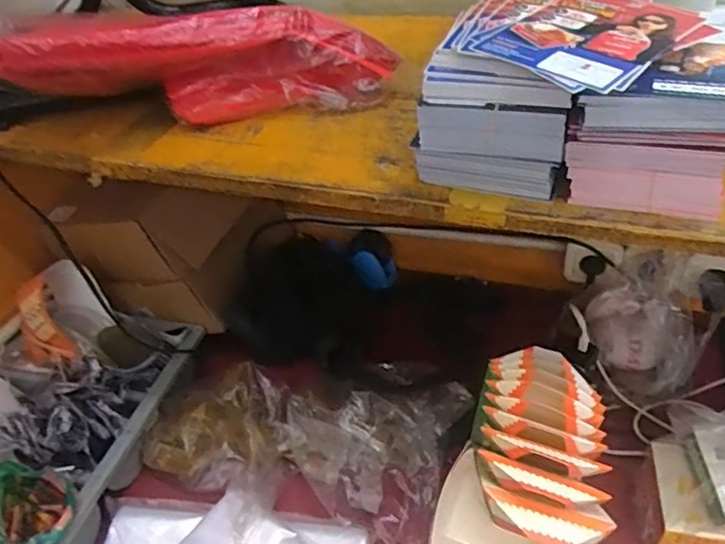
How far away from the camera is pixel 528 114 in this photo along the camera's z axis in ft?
1.285

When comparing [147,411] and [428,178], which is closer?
[428,178]

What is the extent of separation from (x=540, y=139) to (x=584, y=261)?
1.638ft

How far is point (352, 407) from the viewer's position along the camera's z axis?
2.464ft

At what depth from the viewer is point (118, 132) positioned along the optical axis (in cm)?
60.5

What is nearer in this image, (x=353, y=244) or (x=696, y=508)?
(x=696, y=508)

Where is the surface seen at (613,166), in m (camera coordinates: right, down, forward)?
(0.180, -0.076, 0.398)

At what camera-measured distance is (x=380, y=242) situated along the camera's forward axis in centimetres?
99.9

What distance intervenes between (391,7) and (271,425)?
2.046 feet

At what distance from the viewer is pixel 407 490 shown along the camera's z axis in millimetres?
694

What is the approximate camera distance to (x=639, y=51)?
0.360 m

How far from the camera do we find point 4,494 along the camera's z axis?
67.2 centimetres

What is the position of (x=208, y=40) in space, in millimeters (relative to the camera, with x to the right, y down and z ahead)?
(-135, -204, 508)

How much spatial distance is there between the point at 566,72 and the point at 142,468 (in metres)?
0.728

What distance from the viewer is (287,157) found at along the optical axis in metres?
0.518

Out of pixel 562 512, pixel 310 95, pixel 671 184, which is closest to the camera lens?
pixel 671 184

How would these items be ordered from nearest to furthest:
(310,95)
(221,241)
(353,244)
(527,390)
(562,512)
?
(562,512)
(527,390)
(310,95)
(221,241)
(353,244)

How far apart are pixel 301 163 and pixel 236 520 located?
1.338 ft

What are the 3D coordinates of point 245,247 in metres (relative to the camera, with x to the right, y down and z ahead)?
(-0.181, -0.038, 0.895)

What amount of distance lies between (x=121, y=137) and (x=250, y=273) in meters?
0.334

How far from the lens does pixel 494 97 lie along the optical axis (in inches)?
15.56

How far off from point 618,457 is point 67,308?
2.720ft

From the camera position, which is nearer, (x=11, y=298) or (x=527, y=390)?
(x=527, y=390)
